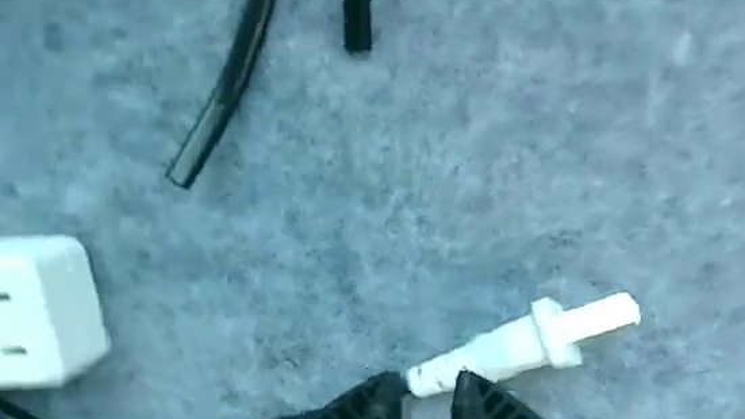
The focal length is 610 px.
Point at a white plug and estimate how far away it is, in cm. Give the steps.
Location: (52, 326)
Edge pixels: (54, 235), (54, 387)
Span in pixels = 387 - 235 = 152 px
Physical span ≈ 3.4 cm
Distance = focal length · physical span / span in pixels = 610 · 3.4 / 152 = 13.6 cm
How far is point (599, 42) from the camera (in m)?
0.127
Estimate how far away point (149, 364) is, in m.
0.150
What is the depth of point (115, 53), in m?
0.131
